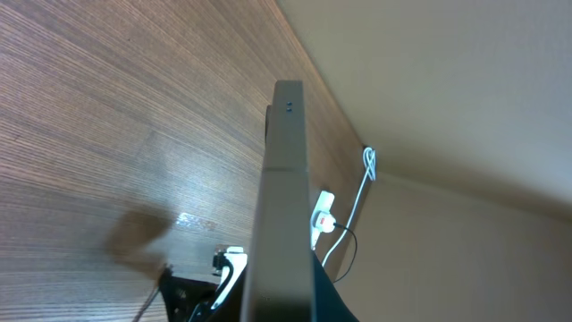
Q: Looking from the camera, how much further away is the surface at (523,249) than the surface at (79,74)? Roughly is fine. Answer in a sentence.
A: The offset in depth of the surface at (523,249) relative to the surface at (79,74) is 61 cm.
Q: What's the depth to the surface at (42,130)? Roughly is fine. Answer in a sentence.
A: The surface at (42,130) sits 27 cm from the camera.
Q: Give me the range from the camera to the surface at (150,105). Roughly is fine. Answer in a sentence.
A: The z-distance from the camera to the surface at (150,105) is 35 cm.
